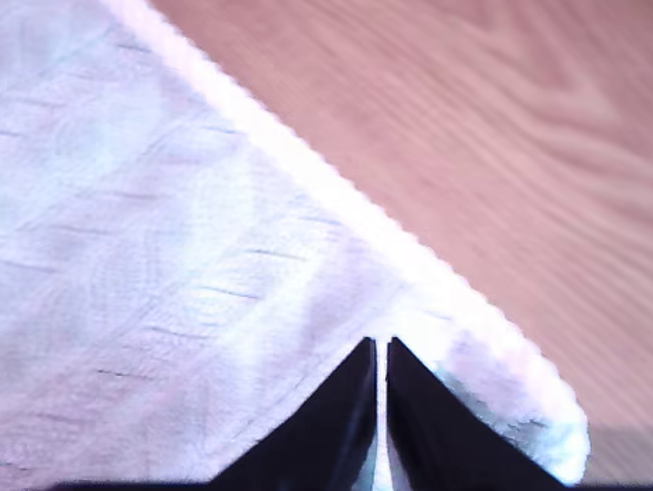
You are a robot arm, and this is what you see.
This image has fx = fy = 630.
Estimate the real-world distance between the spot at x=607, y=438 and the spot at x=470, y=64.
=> 12.6 cm.
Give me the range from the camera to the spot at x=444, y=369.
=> 17.8 cm.
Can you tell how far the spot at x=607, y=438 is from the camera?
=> 17.2 cm.
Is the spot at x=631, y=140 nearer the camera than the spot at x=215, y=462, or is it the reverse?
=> The spot at x=215, y=462.
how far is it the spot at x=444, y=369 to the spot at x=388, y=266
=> 3.4 cm.
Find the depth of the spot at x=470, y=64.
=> 21.2 cm.
